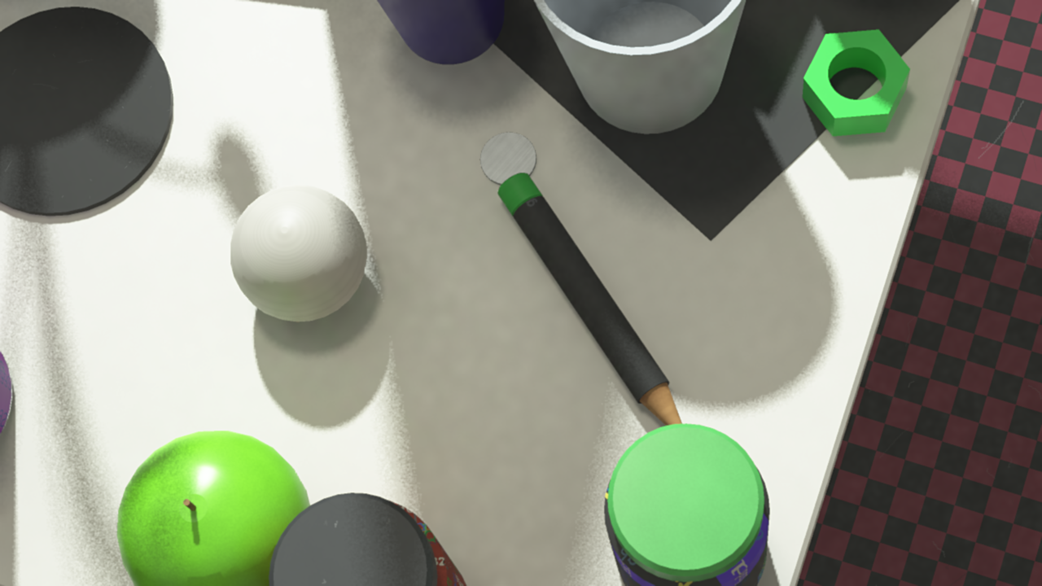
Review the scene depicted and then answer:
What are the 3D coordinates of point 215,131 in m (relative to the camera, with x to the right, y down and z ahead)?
(-0.135, -0.071, 0.907)

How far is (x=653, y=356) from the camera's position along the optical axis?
85.5 cm

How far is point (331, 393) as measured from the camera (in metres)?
0.863

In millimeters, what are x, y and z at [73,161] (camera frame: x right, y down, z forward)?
(-197, -58, 904)

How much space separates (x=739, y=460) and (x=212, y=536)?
0.202m

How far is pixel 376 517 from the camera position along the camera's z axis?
738mm

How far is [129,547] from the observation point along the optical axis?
2.593ft

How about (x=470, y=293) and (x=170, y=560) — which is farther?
(x=470, y=293)

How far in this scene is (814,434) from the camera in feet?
2.748

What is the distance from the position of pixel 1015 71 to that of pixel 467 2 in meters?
0.814

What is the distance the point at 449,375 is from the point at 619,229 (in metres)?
0.095

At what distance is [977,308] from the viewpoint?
1495 mm

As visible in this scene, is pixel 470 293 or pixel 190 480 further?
pixel 470 293

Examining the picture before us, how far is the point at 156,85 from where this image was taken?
2.992ft

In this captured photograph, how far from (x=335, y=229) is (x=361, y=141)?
0.252 ft

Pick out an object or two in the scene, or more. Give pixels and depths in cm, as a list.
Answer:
- nut [864,56]: 87.3 cm
- jar [687,510]: 73.5 cm

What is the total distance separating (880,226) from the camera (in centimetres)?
86.3
